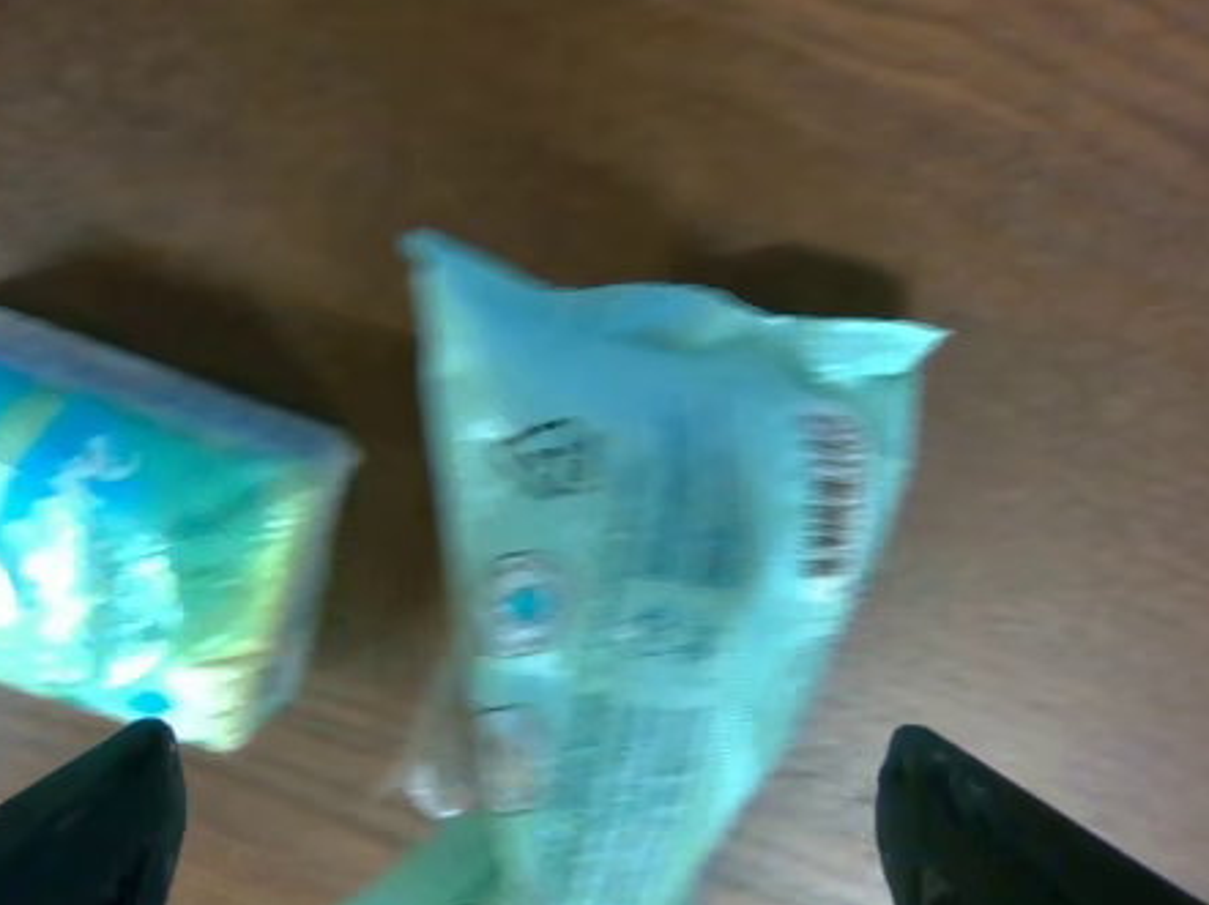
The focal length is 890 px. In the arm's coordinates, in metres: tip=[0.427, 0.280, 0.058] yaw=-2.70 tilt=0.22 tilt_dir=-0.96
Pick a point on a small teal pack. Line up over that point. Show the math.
Small teal pack: at (75, 526)
Where the gripper would land: (527, 721)
Offset right in the picture ≈ -0.064 m
Offset up in the picture ≈ 0.016 m
Picture right, in the arm's axes = (cos(yaw), sin(yaw)) = (cos(-2.70), sin(-2.70)) = (-0.904, -0.427)
Picture up, in the arm's axes = (-sin(yaw), cos(yaw)) = (0.427, -0.904)
Move = offset right * picture right + offset up * picture up = -0.064 * (-0.904, -0.427) + 0.016 * (0.427, -0.904) = (0.065, 0.013) m
Goal = tip + move = (0.427, 0.280) + (0.065, 0.013) = (0.492, 0.293) m
Distance to move = sqrt(0.065^2 + 0.013^2) = 0.066 m
Lined up before moving (within 0.02 m)? 0.066 >= 0.02, so no
